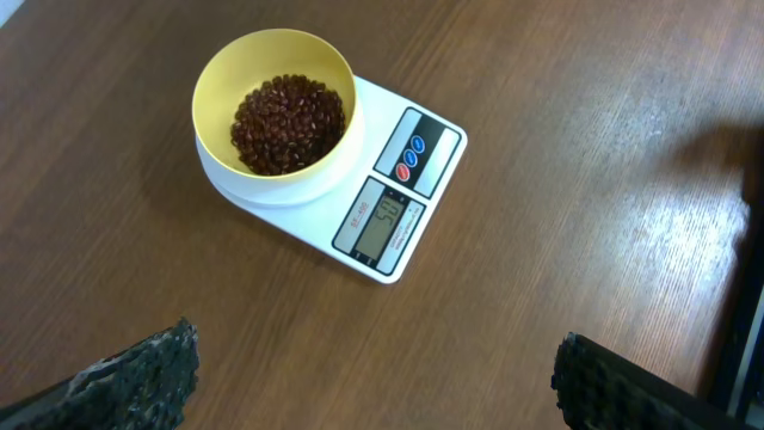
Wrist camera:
If I wanted my jaws lined up with the bowl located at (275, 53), how far would I slide sideways, in centimetres? Round it. Left: 9 cm
how far is the bowl off the gripper line vertically in the hand cam
Give it in centimetres. Round it. Up: 5 cm
Which direction, left or right, aligns the end effector with the scale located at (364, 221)? Left
Along the gripper's forward direction, how far do the fingertips have left to the bowl, in centimetres? Round it. 26 cm
Along the approach vector, what's the offset from the TCP to the scale, in centimetres? Round it. 22 cm
